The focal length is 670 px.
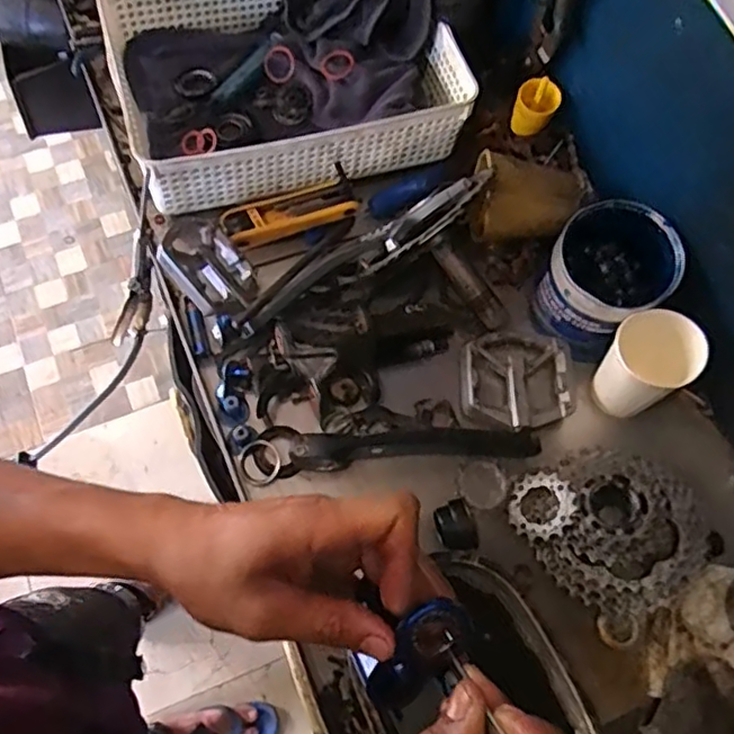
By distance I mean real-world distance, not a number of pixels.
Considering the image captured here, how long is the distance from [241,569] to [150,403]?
127.2 cm

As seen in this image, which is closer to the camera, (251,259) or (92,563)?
(92,563)

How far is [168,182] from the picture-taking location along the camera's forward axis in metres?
0.594

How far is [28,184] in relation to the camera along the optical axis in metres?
1.635

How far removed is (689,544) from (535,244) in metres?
0.299

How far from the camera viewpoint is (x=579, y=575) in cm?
54.4

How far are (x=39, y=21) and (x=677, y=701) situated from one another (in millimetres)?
998

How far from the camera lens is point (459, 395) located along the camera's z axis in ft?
2.004

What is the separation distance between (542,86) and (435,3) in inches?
5.18

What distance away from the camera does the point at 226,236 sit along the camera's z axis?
0.627 metres

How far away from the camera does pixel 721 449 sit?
61.2cm

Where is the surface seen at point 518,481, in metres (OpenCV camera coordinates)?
(0.131, 0.100, 0.583)

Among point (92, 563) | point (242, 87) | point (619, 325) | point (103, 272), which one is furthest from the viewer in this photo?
point (103, 272)

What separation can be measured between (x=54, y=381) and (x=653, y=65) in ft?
4.373

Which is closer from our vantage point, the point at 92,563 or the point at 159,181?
the point at 92,563

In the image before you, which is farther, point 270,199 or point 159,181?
point 270,199

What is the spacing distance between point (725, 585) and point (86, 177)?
1.628 m

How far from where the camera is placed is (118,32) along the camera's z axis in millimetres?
690

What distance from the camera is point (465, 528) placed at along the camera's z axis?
21.00 inches

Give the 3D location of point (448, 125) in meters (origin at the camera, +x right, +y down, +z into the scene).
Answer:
(0.077, -0.231, 0.651)

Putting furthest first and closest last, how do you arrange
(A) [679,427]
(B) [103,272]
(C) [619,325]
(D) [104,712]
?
(B) [103,272] → (A) [679,427] → (C) [619,325] → (D) [104,712]

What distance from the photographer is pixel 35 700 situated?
374mm

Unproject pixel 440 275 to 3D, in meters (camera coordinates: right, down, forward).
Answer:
(0.071, -0.089, 0.660)
